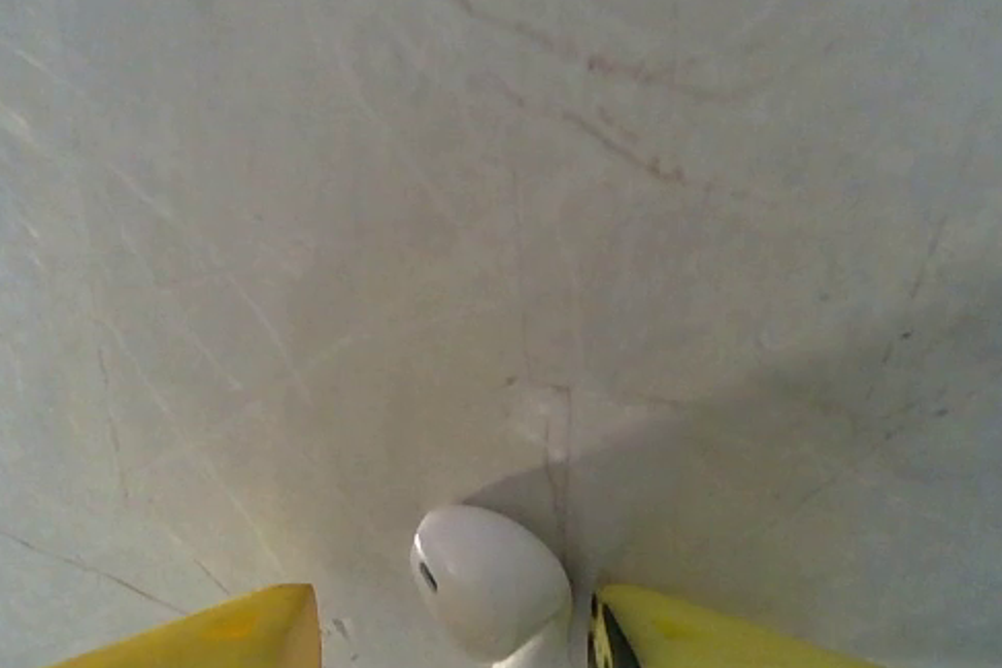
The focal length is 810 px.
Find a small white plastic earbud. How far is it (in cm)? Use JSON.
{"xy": [487, 578], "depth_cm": 8.6}
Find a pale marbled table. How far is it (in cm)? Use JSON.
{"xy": [409, 135], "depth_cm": 7.1}
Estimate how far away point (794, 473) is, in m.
0.078
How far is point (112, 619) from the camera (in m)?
0.116
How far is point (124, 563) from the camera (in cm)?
10.9
